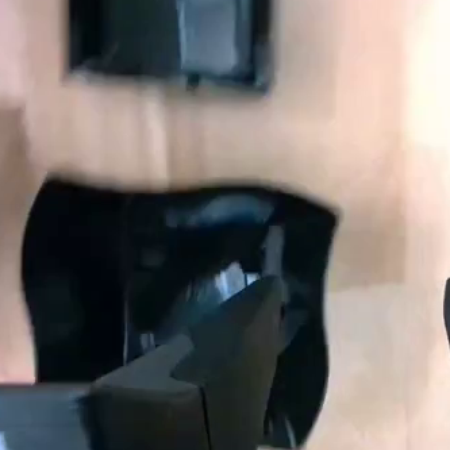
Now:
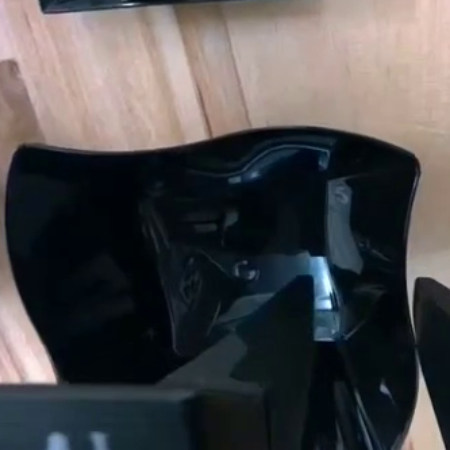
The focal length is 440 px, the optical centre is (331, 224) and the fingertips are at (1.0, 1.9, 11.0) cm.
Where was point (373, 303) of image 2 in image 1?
[299, 324]
